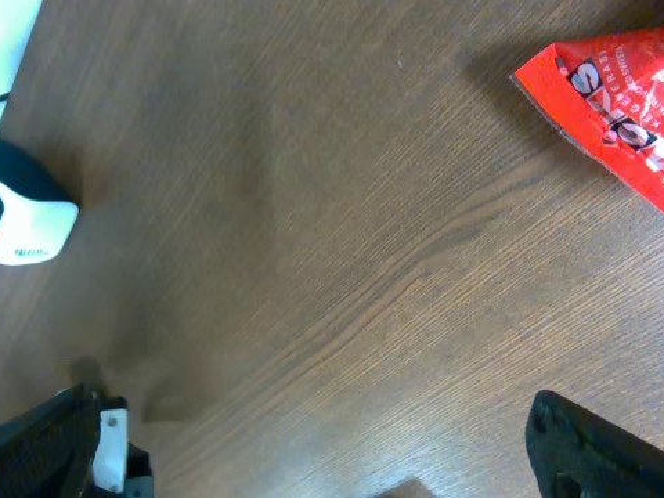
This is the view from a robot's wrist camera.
Lining up with the red snack bag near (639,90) — what's the left/right and up/down move for the gripper?
15.3 centimeters right, then 5.2 centimeters up
fingertips to the red snack bag, forward component along the gripper's pointing direction only?
approx. 15.0 centimeters
